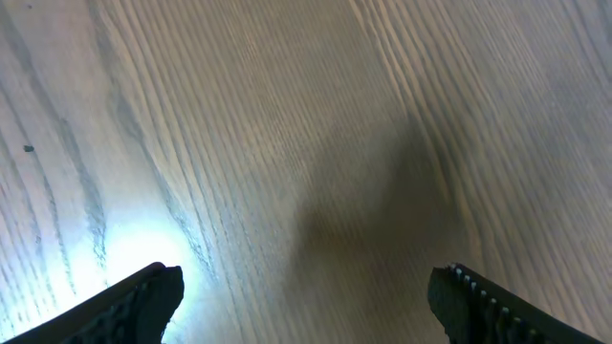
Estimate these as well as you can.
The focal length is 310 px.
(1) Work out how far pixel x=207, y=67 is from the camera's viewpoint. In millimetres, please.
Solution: 236mm
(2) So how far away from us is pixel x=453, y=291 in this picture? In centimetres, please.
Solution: 9.0cm
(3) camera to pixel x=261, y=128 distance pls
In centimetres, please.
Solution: 23.5cm
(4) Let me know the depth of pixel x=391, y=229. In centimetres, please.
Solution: 23.7cm
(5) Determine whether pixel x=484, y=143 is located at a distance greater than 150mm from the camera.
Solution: yes
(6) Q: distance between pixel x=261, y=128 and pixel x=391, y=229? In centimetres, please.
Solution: 12.5cm
